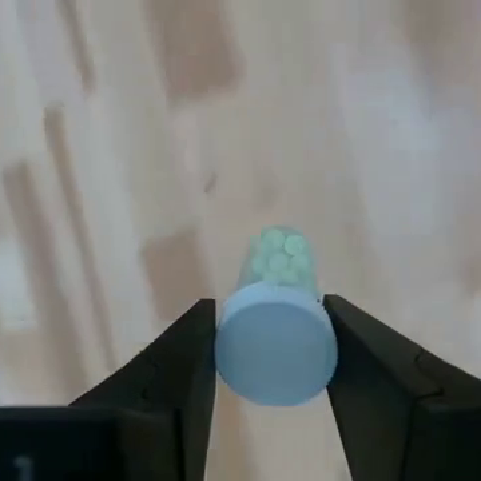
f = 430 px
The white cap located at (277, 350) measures 1 in across.
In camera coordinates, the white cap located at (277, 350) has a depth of 3 in.
